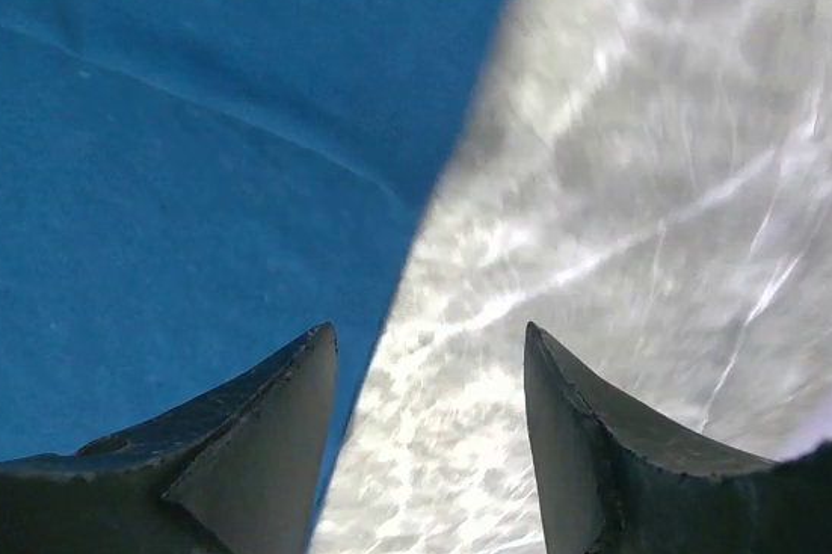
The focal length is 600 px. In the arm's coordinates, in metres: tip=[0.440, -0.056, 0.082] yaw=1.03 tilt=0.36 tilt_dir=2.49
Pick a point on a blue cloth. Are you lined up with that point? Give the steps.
Blue cloth: at (210, 101)
Spot straight below the gripper: (427, 221)
Error right in the picture ~ -0.066 m
Error up in the picture ~ 0.043 m
Picture right, in the arm's axes = (cos(yaw), sin(yaw)) = (cos(1.03), sin(1.03)) = (0.515, 0.857)
Picture up, in the arm's axes = (-sin(yaw), cos(yaw)) = (-0.857, 0.515)
Move = error right * picture right + error up * picture up = -0.066 * (0.515, 0.857) + 0.043 * (-0.857, 0.515) = (-0.071, -0.034) m
Goal = tip + move = (0.440, -0.056) + (-0.071, -0.034) = (0.369, -0.090) m
Length of the move = sqrt((-0.071)**2 + (-0.034)**2) = 0.079 m
Lined up (within 0.02 m)? 0.079 >= 0.02, so no
